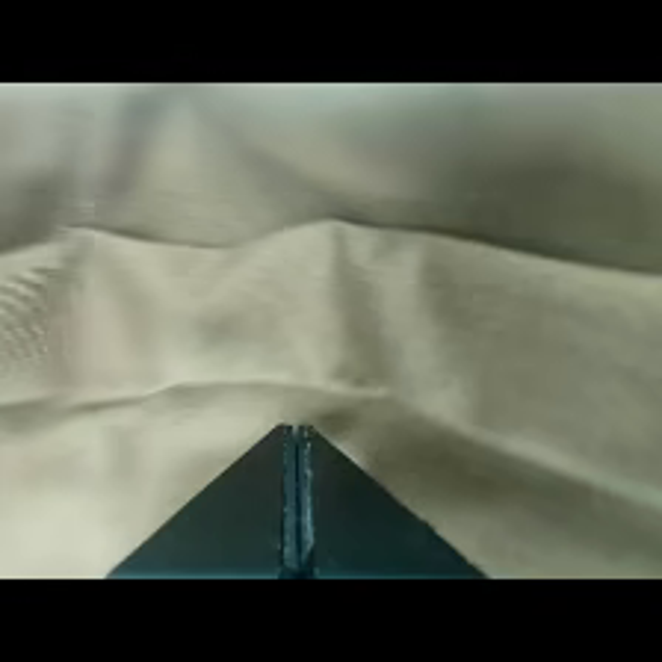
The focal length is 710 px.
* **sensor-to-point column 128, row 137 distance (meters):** 0.203
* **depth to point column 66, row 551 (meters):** 0.223
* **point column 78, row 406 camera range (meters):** 0.214
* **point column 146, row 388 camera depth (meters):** 0.226
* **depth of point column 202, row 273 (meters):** 0.229
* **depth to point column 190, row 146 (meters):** 0.216
